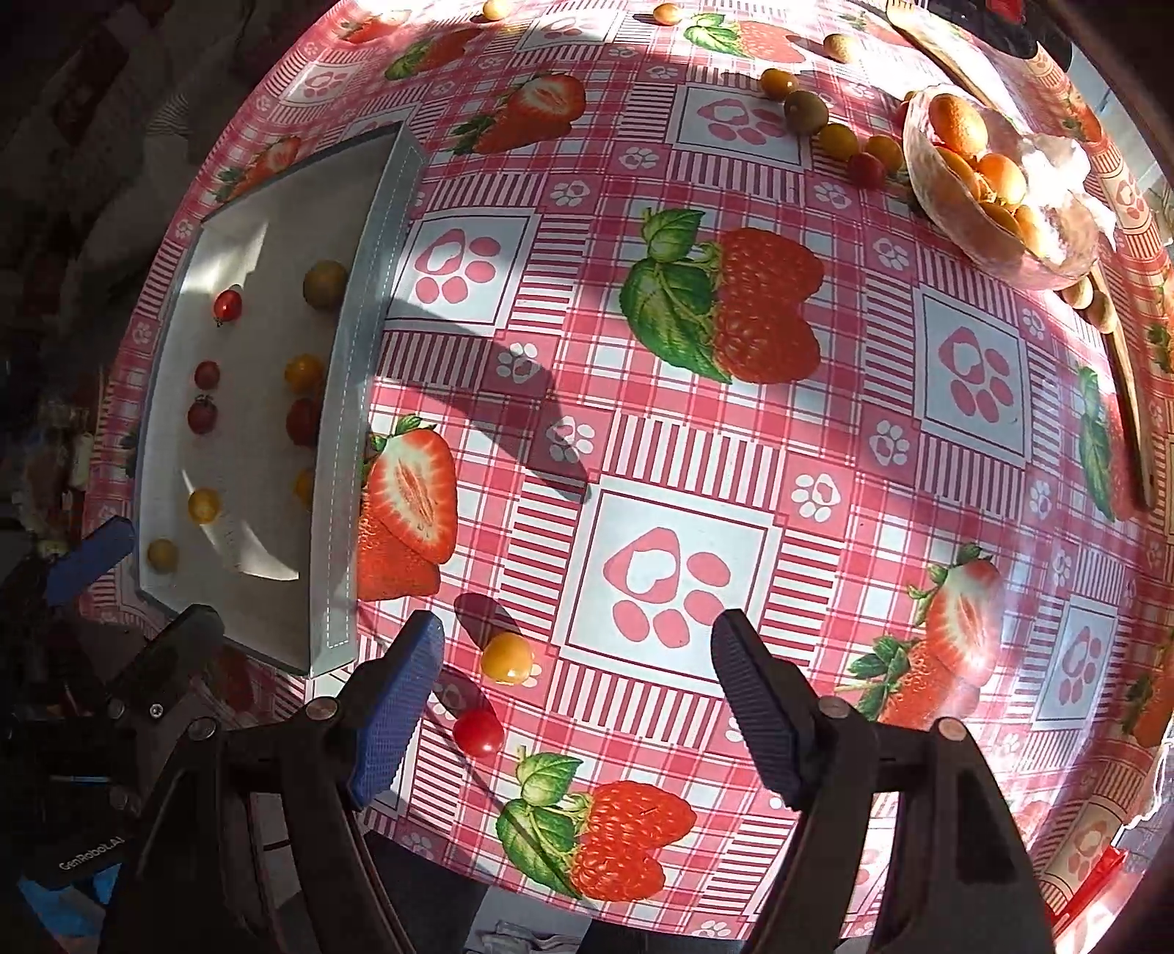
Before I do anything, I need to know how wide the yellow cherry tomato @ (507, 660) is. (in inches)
0.8 inches.

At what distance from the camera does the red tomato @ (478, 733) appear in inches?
6.5 inches.

